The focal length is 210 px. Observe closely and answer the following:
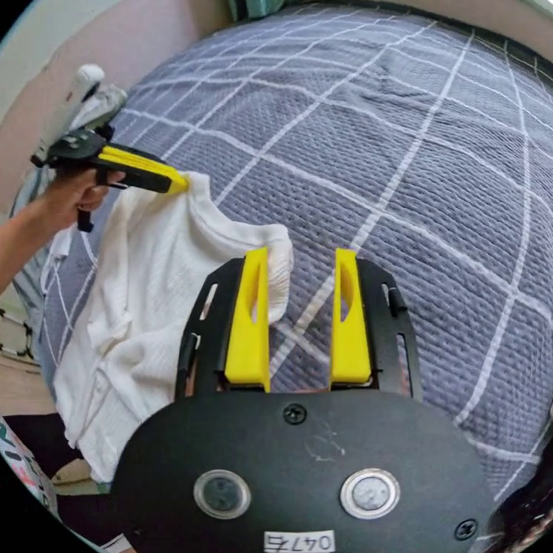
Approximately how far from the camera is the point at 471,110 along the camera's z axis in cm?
16.9

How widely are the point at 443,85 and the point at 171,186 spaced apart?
51.2 cm

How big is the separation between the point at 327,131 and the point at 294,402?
1.007 ft

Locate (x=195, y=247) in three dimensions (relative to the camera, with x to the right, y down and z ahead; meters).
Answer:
(-0.095, -0.031, 0.232)

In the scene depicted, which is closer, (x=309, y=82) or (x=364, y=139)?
(x=364, y=139)

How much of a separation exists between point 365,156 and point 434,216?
0.114 meters

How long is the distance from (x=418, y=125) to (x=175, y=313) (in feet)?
1.310

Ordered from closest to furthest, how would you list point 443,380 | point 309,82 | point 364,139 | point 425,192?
point 443,380 → point 425,192 → point 364,139 → point 309,82

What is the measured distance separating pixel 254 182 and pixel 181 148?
184 millimetres

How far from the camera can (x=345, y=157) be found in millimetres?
221

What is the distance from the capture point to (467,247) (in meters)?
0.150

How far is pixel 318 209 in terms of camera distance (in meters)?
0.212

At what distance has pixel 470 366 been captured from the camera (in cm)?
12.7

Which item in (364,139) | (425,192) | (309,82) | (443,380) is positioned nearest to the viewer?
(443,380)

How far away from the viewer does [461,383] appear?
0.414 ft

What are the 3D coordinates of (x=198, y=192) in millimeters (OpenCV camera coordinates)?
(-100, -101, 239)

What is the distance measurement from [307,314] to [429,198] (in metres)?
0.180

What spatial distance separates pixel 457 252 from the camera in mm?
153

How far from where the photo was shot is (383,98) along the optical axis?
0.743 feet

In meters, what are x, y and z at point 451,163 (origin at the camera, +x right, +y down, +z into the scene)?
(0.213, -0.136, 0.170)

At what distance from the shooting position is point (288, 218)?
0.222 metres

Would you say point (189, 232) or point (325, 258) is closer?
point (325, 258)
